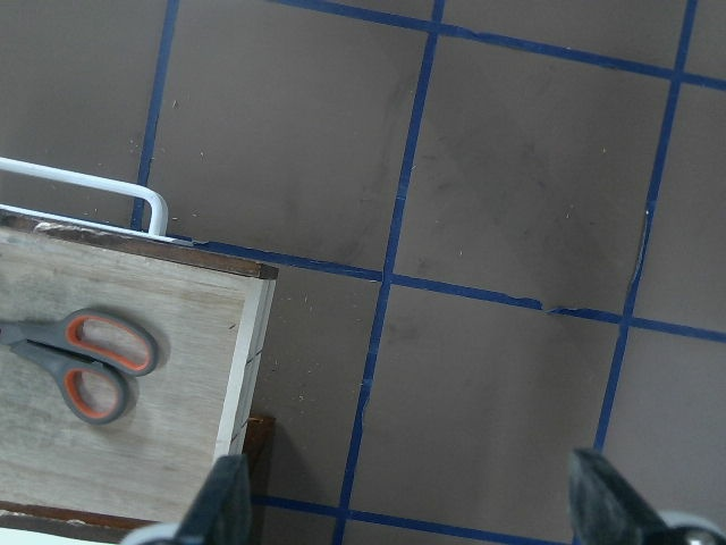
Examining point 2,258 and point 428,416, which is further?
point 428,416

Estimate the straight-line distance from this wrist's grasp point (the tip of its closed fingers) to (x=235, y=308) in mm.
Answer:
254

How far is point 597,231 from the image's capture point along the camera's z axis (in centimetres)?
50.8

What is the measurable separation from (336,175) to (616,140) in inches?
10.63

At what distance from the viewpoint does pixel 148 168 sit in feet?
1.633

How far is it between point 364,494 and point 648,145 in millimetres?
437

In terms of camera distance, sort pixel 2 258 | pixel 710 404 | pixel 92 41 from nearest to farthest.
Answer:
pixel 2 258
pixel 92 41
pixel 710 404

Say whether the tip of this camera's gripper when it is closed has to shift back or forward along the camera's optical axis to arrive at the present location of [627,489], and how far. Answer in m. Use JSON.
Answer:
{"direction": "back", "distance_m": 0.040}

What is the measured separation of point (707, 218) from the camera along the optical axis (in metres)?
0.509

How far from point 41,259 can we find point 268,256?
0.188m

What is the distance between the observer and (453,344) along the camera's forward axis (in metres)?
0.514

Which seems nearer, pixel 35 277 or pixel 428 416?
pixel 35 277

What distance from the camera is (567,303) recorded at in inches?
20.19

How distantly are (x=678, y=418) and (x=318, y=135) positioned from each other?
45.1 centimetres

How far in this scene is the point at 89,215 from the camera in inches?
19.69

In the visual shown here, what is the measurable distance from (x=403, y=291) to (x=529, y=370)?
0.482ft

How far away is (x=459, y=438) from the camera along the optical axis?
520 mm

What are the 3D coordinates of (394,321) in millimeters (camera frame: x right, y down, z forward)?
(29, 46, 511)

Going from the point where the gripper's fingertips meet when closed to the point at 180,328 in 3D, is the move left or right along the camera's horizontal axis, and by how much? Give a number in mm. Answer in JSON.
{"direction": "left", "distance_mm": 147}

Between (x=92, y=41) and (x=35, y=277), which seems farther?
(x=92, y=41)

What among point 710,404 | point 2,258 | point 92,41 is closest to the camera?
point 2,258

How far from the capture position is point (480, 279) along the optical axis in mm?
510

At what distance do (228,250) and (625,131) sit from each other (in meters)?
0.396

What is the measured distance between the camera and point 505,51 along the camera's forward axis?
0.495 m

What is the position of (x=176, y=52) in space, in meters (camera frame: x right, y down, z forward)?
(-0.175, -0.207, 0.490)

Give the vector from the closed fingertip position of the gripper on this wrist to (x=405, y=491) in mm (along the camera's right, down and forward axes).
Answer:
(29, 157, 362)

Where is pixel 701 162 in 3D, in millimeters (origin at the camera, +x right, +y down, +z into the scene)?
(325, -108, 506)
